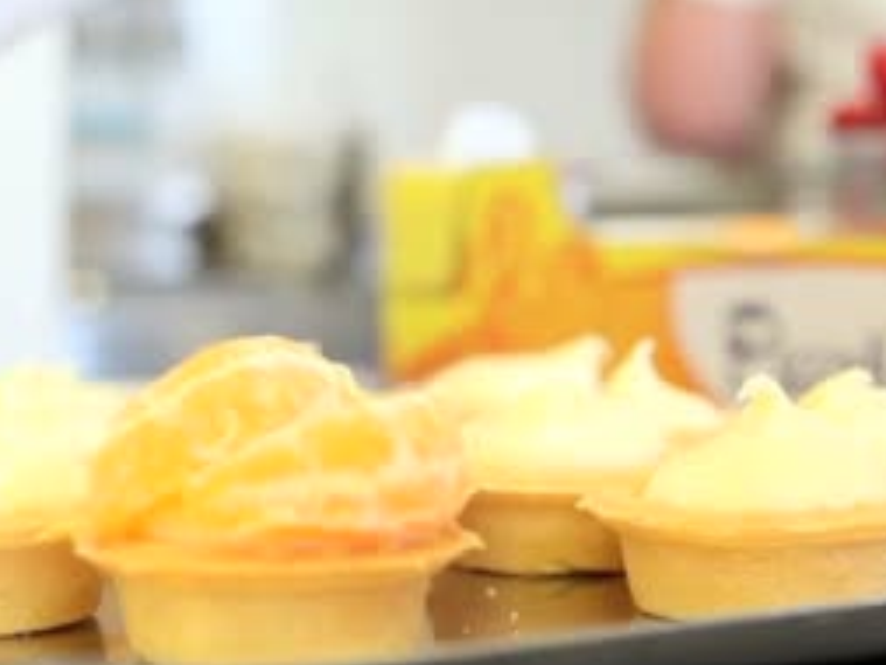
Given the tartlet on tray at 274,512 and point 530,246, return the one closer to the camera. The tartlet on tray at 274,512
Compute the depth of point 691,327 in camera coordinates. 91.5 cm
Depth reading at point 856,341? 87.6 cm
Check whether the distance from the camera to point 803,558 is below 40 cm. Nope
